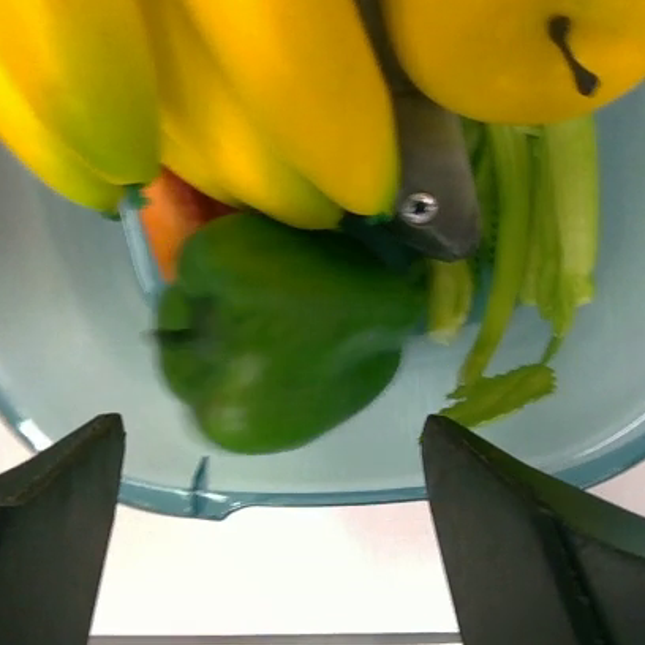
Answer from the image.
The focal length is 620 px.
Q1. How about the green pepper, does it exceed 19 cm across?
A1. no

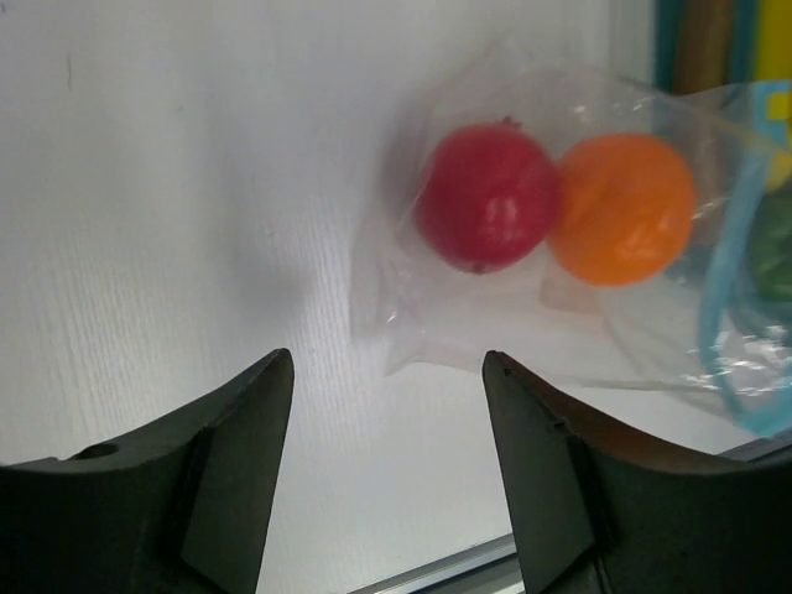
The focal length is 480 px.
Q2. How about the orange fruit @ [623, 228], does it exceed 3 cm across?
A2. yes

